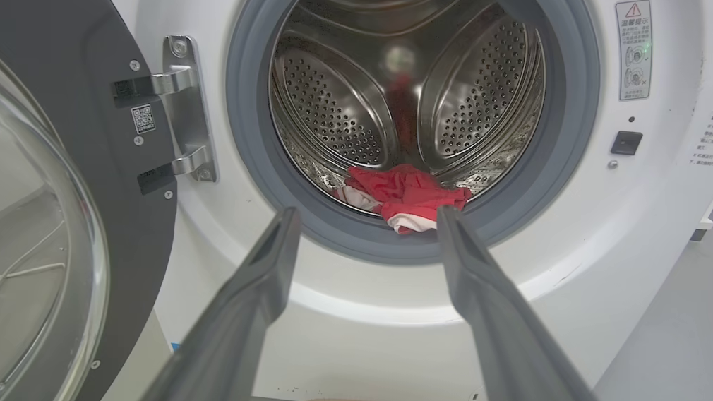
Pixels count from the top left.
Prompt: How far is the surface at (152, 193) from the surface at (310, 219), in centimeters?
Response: 15.3 centimeters

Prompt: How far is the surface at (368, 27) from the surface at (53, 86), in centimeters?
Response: 51.1 centimeters

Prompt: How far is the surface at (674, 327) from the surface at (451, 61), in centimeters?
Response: 75.5 centimeters

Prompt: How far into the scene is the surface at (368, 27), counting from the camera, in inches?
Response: 24.4 inches

